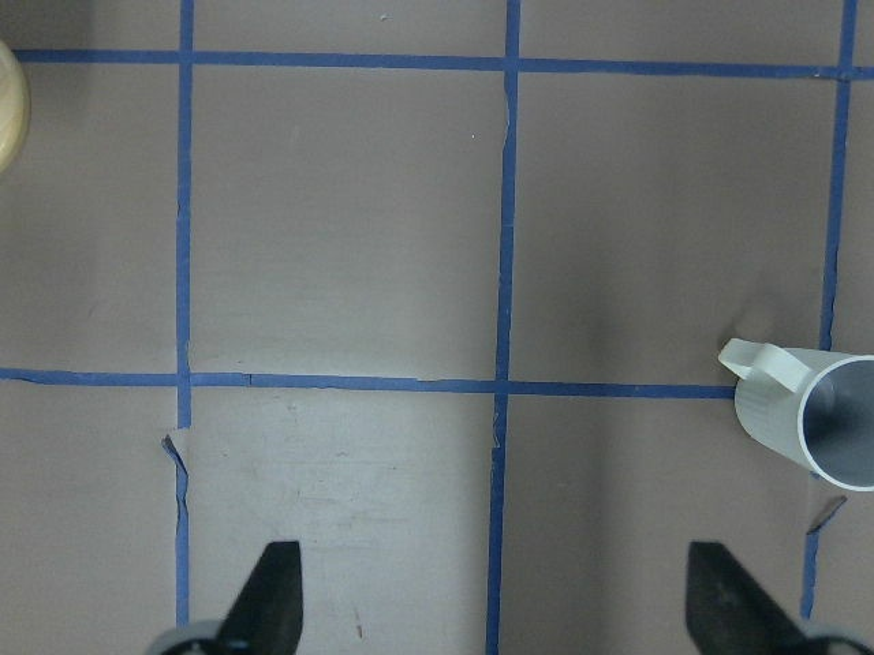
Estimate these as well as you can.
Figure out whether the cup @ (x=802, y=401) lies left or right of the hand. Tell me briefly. Compared with the jaws, the cup @ (x=802, y=401) is off to the right.
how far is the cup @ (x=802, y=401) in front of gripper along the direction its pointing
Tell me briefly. The along-axis distance from the fingertips to the cup @ (x=802, y=401) works out to 22.0cm.
